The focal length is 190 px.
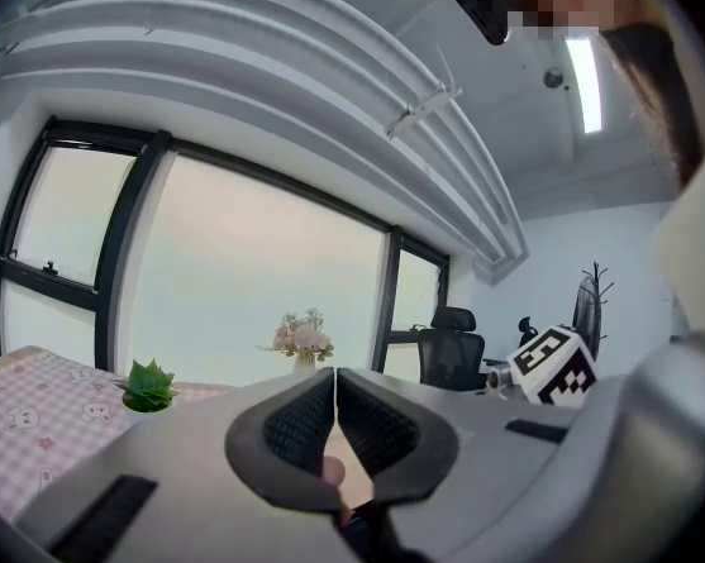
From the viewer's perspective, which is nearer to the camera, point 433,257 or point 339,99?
point 339,99

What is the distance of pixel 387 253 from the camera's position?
5.020 feet

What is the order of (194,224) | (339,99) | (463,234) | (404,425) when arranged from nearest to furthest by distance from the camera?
(404,425), (339,99), (194,224), (463,234)

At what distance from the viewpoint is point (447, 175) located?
110.5 centimetres

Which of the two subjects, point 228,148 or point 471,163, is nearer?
point 228,148

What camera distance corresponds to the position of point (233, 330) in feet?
2.93

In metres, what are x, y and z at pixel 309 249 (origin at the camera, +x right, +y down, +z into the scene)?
(-0.270, -0.200, 1.167)

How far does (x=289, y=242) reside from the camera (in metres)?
1.09

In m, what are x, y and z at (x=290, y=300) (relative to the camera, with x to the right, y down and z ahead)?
(-0.366, 0.115, 1.091)

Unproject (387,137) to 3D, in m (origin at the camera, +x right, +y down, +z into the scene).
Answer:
(0.203, -0.769, 0.869)

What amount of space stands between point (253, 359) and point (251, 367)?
0.05 metres

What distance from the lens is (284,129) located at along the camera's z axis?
0.72m

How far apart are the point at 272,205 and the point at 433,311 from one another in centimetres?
181.1

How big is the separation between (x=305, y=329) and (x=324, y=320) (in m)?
0.74

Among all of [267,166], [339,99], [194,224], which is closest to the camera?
[339,99]

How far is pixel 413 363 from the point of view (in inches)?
68.49

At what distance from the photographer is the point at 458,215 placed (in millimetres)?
1618

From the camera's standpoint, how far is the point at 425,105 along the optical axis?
64.7 cm

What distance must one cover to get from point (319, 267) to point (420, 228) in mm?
907

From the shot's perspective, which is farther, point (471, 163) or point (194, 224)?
point (471, 163)

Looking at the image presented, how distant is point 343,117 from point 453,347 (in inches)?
64.91

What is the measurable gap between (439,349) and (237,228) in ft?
5.09

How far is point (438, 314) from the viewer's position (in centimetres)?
140.5
